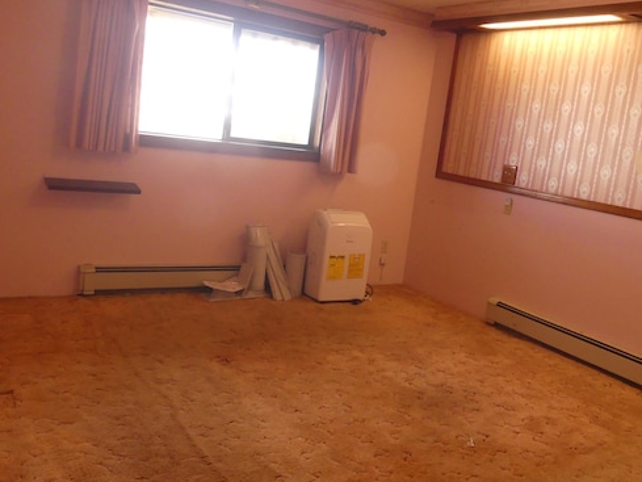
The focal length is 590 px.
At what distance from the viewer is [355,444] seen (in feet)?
8.58

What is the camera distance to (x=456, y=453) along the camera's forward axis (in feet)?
8.69

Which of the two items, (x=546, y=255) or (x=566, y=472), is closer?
(x=566, y=472)

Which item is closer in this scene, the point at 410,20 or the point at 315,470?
the point at 315,470

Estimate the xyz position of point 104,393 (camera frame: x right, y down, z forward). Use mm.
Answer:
(-1006, 706, 2796)

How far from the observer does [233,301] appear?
438 centimetres

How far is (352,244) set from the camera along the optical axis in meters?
4.64

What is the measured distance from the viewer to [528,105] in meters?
4.38

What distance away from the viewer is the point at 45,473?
216cm

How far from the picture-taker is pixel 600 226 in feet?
12.7

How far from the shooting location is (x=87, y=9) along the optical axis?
145 inches

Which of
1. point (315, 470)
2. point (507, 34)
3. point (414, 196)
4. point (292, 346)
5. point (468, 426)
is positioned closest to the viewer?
point (315, 470)

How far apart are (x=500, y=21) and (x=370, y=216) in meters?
1.91

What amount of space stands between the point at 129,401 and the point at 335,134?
2666 millimetres

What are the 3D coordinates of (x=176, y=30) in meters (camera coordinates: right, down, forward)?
(-1.04, -1.52, 4.21)

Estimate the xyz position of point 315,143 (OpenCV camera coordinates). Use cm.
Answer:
(-4, -81, 485)

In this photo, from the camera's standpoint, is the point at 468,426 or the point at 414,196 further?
the point at 414,196

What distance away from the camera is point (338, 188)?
16.3ft

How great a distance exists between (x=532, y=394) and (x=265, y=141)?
8.79 feet

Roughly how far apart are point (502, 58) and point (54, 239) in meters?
3.58

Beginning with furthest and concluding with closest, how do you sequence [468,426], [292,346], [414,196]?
[414,196]
[292,346]
[468,426]

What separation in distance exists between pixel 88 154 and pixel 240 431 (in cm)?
231

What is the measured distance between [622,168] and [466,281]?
1561 mm
